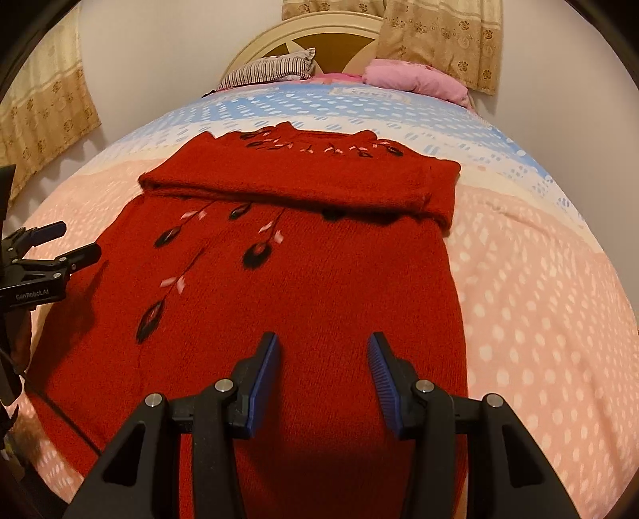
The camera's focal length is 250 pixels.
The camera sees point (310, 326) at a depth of 12.7 centimeters.
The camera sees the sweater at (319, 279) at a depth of 14.8 centimeters.
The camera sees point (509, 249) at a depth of 18.0 centimeters.
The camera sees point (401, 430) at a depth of 6.1 centimeters.
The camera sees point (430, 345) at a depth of 11.7 centimeters.
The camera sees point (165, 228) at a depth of 19.1 centimeters.
